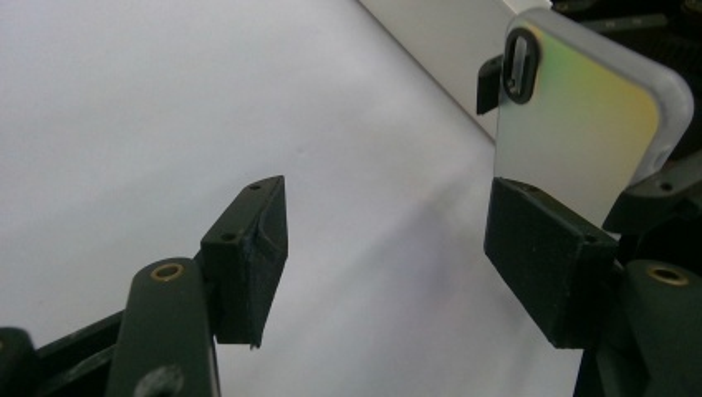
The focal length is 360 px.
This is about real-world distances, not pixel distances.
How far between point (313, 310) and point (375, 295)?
40 millimetres

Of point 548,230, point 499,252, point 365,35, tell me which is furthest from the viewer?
point 365,35

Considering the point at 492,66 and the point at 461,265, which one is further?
the point at 461,265

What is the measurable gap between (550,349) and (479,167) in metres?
0.15

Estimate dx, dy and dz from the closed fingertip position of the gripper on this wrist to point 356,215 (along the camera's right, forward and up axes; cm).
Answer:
(-0.6, 12.6, -0.9)

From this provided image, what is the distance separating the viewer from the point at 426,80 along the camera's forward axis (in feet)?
1.17

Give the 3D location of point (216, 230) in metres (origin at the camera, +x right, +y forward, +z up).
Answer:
(-0.028, 0.075, -0.007)

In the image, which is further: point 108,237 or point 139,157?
point 139,157

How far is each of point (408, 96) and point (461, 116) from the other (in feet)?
0.20

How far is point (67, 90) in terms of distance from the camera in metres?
0.19

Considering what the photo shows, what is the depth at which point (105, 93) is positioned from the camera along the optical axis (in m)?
0.20

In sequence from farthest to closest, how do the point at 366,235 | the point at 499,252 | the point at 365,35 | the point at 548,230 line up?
1. the point at 365,35
2. the point at 366,235
3. the point at 499,252
4. the point at 548,230

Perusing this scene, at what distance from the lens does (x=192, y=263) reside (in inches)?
2.83

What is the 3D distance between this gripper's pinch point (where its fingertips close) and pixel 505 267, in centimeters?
3.9

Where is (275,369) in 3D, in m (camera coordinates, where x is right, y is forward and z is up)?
(-0.036, 0.172, -0.082)

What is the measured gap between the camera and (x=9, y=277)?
144mm

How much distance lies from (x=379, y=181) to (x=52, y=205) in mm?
186

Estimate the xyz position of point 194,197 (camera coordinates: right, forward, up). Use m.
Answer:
(-0.085, 0.194, 0.001)

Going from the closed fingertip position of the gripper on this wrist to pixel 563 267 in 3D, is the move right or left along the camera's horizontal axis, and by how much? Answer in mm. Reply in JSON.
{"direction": "right", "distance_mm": 34}

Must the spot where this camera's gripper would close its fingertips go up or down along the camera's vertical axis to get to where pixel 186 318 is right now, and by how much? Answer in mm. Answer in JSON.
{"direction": "down", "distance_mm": 17}

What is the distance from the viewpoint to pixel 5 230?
15.0 cm

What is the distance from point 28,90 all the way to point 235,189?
113mm

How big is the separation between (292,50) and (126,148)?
0.505 feet

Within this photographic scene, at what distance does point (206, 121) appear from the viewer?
0.22 meters

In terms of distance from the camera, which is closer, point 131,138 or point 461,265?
point 131,138

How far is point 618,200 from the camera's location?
0.385 feet

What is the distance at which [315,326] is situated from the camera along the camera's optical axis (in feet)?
0.62
